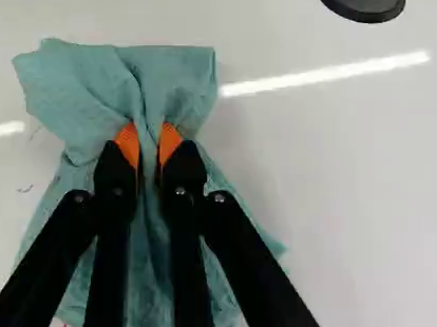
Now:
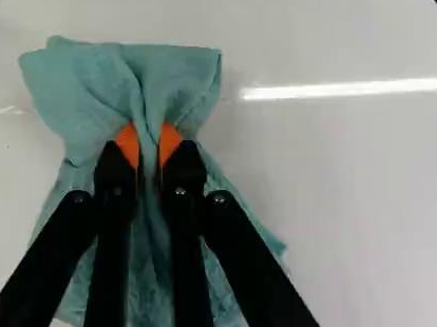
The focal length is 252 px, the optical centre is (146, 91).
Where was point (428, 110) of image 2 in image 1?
[313, 114]
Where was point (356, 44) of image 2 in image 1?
[243, 55]
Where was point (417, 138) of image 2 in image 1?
[302, 145]
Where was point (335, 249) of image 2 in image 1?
hidden
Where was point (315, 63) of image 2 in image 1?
hidden
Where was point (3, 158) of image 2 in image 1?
out of view
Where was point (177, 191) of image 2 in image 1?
on the gripper
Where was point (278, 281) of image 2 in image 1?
on the gripper
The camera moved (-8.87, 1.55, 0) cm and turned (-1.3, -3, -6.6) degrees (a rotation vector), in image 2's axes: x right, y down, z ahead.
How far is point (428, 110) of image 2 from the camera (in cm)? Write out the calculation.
In image 1: (313, 114)
Lens distortion: too large to triangulate
Depth by eye ≈ 20.7 cm
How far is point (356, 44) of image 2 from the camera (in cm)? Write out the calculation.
In image 1: (243, 55)
Lens distortion: small
Corrected for the turn = (243, 55) rotated by (1.3, 3, 6.6) degrees = (263, 61)
Disparity in x = 263 - 356 = -93 px
Pixels from centre = 263 - 146 = 117 px
Depth = (focal length * move right - pixels from centre * move ahead) / disparity = (252 * (-8.87) - 117 * 0) / (-93) = (-2235.24 - 0) / (-93) = -2235.24 / (-93) = 24.0 cm
